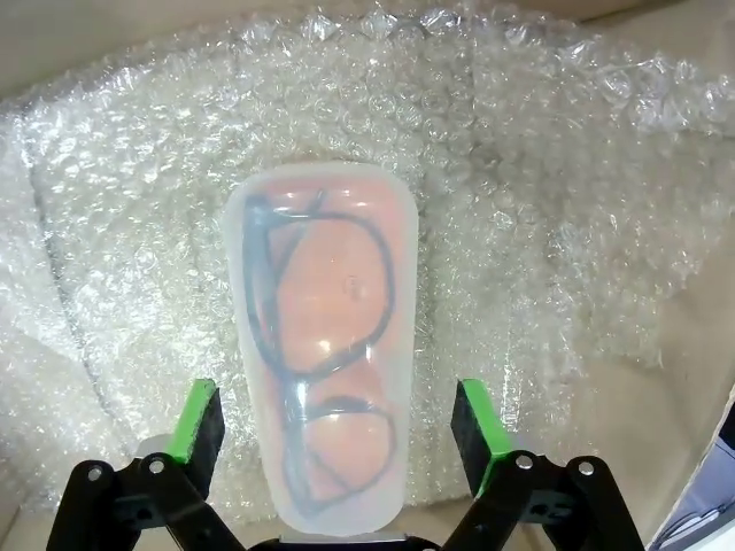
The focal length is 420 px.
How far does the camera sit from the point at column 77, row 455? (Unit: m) 0.179 m
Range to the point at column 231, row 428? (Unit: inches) 6.8 in
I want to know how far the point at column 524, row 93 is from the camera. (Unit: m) 0.114 m
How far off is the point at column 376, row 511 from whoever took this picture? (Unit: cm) 18.3 cm
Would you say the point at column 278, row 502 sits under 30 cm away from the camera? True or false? true
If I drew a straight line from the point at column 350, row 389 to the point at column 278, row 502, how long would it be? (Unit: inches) 3.1 in
